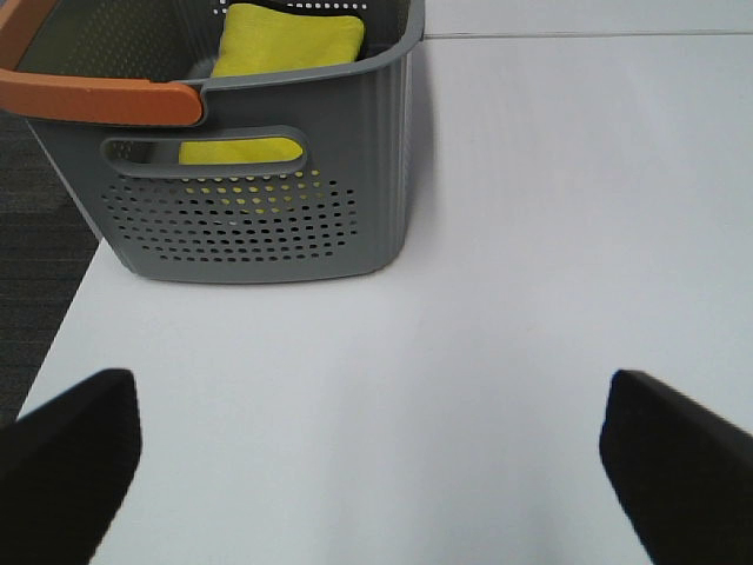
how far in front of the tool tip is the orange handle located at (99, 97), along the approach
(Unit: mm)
About 193 millimeters.
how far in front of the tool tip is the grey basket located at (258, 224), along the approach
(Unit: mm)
About 248 millimeters.
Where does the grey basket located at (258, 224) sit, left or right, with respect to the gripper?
Left.
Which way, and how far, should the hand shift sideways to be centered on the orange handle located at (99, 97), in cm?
13.0 centimeters to the left.
